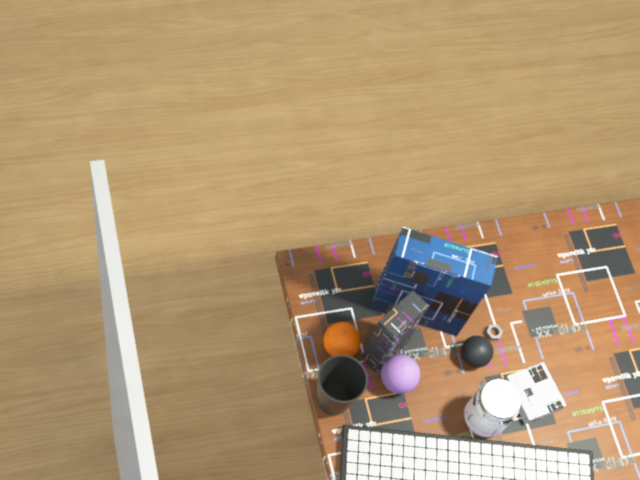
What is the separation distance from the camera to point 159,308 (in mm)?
2878

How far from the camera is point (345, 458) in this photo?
70.13 inches

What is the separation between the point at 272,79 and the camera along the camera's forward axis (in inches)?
128.74

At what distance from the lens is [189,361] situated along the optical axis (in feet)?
9.26

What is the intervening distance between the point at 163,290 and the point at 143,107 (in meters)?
0.59

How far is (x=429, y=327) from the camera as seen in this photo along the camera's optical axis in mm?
1925

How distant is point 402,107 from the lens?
3.29 meters

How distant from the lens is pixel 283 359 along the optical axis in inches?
112.70

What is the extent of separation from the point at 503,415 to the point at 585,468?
0.19 m

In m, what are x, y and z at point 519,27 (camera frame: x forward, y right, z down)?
(3.504, 0.647, -0.690)

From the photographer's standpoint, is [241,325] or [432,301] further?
[241,325]

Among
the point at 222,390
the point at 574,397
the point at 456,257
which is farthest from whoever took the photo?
the point at 222,390

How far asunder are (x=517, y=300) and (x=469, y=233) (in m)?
0.16

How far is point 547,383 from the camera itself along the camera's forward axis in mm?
1881

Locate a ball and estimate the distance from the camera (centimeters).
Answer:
(400, 374), 181.0 centimeters

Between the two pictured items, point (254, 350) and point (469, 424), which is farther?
point (254, 350)

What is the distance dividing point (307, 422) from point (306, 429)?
19 mm

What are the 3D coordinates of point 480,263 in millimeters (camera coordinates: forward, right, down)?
(1751, 260, 38)
